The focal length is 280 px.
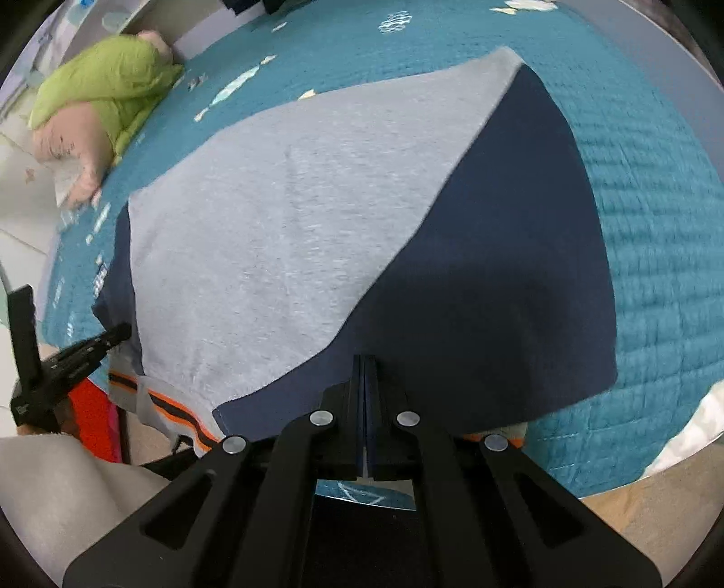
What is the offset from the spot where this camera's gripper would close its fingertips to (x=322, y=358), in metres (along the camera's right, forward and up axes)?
(-0.022, 0.016, 0.002)

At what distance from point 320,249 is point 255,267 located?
0.05m

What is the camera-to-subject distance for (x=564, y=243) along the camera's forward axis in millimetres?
114

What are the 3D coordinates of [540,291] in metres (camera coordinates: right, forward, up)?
(0.085, 0.114, 0.001)

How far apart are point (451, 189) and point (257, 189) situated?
0.14m

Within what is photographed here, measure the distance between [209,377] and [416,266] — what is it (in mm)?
159

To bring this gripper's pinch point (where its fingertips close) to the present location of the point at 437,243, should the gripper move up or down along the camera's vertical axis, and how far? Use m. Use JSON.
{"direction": "up", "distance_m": 0.062}

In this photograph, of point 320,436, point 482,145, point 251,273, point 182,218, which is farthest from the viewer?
point 182,218

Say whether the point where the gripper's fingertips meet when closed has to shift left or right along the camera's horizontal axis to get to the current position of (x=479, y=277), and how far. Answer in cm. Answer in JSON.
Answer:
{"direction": "right", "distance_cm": 5.5}

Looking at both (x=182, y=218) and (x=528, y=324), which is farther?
(x=182, y=218)

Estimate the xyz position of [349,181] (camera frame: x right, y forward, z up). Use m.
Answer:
(-0.008, 0.161, 0.069)

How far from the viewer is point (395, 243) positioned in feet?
0.47

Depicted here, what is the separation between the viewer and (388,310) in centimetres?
13.6

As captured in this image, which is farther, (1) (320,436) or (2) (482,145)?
(2) (482,145)

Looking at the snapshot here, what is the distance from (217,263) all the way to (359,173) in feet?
0.39

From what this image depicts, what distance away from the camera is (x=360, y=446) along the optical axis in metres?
0.07

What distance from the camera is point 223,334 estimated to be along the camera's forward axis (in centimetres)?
17.2

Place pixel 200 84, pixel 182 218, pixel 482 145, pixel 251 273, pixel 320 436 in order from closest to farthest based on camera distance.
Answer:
pixel 320 436 → pixel 482 145 → pixel 251 273 → pixel 182 218 → pixel 200 84

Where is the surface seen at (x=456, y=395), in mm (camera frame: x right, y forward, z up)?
(44, 120, -48)

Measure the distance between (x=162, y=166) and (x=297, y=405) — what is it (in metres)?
0.47

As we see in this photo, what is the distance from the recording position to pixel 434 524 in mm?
41

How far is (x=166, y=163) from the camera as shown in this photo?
0.35 metres

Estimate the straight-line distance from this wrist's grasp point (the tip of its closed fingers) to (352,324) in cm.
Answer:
2.5

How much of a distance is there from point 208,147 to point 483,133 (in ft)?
0.88

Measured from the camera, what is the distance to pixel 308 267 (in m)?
0.16

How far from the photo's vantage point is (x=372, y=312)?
0.455ft

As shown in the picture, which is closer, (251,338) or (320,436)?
(320,436)
